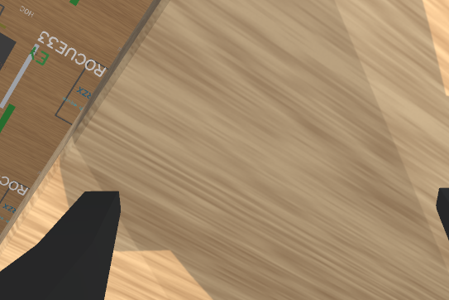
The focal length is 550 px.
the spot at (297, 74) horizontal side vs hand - right
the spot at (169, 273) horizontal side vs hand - left
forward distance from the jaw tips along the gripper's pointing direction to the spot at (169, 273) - 5.8 cm
